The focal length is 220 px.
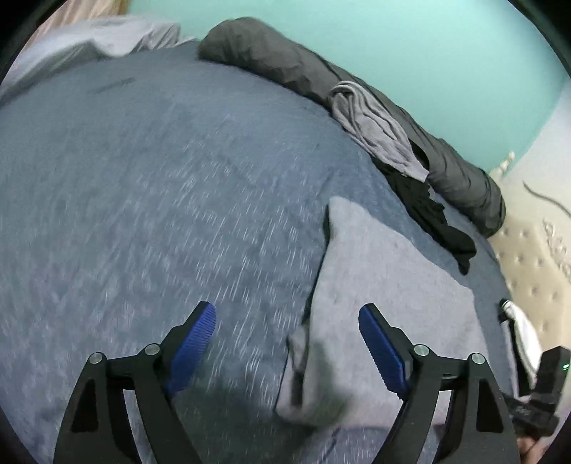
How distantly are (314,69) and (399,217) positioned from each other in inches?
25.32

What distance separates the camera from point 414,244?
41.0 cm

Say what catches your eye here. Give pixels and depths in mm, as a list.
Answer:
- rolled dark duvet (286, 61): 600 mm
- blue bedspread (150, 200): 187 mm

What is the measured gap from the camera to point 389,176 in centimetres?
56.5

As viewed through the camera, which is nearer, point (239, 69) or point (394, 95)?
point (239, 69)

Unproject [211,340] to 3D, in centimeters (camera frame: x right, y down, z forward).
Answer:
(-5.7, 7.6, 15.0)

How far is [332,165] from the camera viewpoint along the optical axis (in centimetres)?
42.3

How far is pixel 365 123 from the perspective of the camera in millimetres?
639

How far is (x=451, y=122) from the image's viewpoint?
81.4cm

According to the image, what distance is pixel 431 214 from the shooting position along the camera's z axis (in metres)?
0.505

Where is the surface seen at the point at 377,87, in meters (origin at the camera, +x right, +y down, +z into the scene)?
(0.453, -0.768, 0.821)

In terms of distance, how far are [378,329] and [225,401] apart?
12.1 centimetres

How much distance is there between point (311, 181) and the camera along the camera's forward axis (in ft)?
1.133

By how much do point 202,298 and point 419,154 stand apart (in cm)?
93.3

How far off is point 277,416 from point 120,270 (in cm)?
17.1

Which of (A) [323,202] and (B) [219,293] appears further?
(A) [323,202]

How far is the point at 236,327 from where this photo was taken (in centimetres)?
16.6

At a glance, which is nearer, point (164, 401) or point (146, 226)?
point (164, 401)
